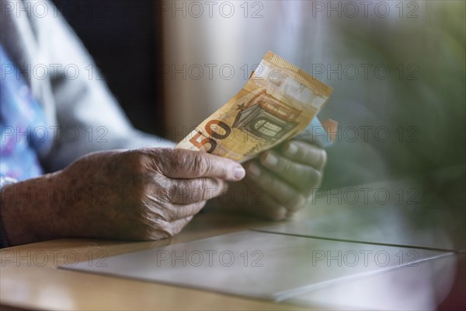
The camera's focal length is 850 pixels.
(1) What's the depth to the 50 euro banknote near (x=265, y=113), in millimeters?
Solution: That's 631 mm.
